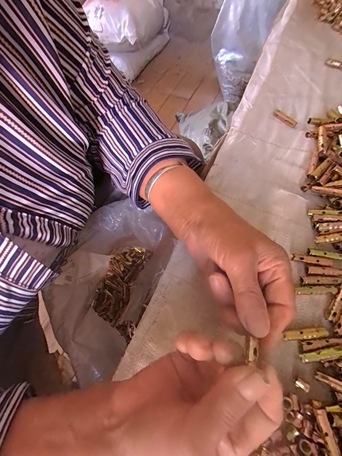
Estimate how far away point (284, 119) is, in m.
0.330
